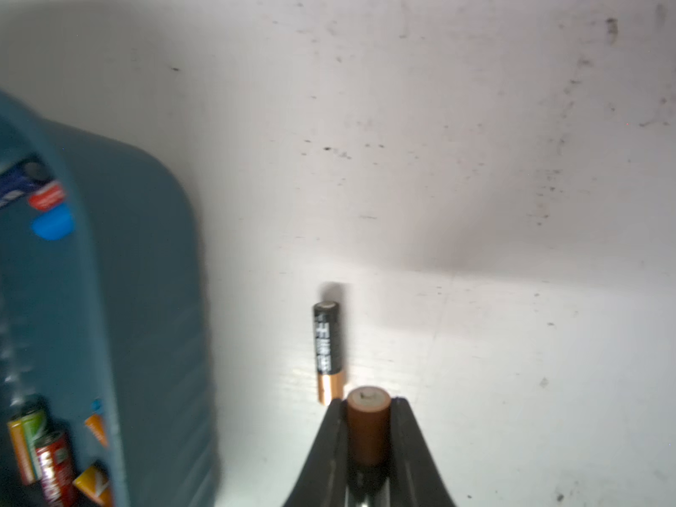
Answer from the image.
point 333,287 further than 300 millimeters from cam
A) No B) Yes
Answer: A) No
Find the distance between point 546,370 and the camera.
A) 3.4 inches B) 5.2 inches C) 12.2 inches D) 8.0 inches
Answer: B) 5.2 inches
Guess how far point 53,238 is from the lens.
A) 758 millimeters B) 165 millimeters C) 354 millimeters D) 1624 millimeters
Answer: B) 165 millimeters
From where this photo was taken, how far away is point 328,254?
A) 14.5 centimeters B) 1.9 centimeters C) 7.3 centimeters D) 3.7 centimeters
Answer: A) 14.5 centimeters
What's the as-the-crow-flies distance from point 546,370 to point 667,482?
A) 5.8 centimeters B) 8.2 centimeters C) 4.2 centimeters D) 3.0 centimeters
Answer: B) 8.2 centimeters
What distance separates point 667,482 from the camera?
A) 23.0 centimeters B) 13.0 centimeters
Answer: B) 13.0 centimeters
